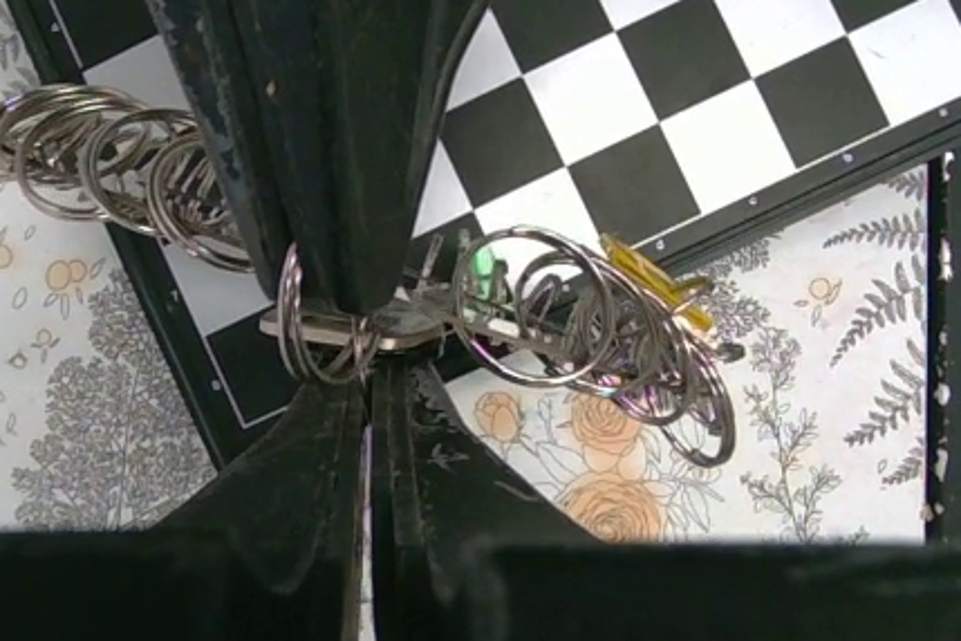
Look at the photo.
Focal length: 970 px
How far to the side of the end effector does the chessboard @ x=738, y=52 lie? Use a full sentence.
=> The lateral shift required before the jaws line up with the chessboard @ x=738, y=52 is 4.7 in right.
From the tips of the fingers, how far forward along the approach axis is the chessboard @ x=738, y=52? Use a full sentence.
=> Counting only the direction the gripper points, the chessboard @ x=738, y=52 is ahead of the jaw tips by 7.3 in.
